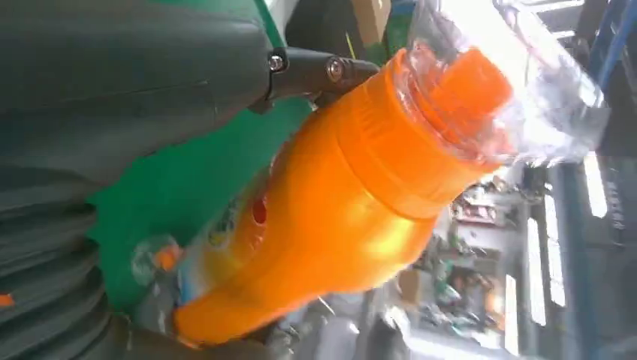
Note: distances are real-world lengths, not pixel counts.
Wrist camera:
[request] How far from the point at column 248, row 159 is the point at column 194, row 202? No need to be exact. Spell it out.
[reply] fifteen centimetres
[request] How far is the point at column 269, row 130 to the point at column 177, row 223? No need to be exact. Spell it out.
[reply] twenty-eight centimetres
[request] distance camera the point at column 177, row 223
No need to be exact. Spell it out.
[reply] forty-five centimetres
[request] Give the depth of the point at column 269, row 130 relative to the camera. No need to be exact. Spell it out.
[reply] sixty-six centimetres
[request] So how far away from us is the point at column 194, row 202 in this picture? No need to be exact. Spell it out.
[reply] forty-eight centimetres
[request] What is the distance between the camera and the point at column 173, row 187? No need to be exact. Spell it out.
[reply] forty-four centimetres
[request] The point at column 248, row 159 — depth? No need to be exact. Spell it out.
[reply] sixty centimetres
